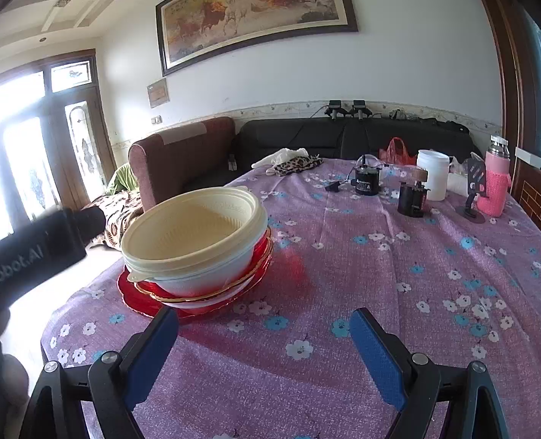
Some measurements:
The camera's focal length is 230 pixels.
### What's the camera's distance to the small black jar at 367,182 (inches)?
around 19.2 inches

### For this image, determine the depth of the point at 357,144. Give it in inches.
around 55.0 inches

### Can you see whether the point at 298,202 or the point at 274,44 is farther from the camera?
the point at 274,44

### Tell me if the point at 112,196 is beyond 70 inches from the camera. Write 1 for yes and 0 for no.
1

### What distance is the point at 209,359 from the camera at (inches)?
around 7.3 inches

